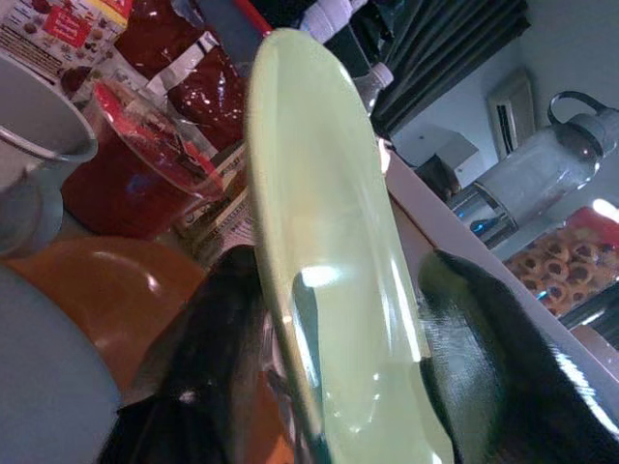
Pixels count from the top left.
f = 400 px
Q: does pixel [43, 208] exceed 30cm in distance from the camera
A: No
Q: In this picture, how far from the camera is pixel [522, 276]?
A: ~51.3cm
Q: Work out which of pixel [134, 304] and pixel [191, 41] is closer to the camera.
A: Pixel [134, 304]
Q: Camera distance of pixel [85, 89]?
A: ~33.5cm
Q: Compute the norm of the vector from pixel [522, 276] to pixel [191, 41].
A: ~47.8cm
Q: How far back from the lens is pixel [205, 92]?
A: ~38.4cm
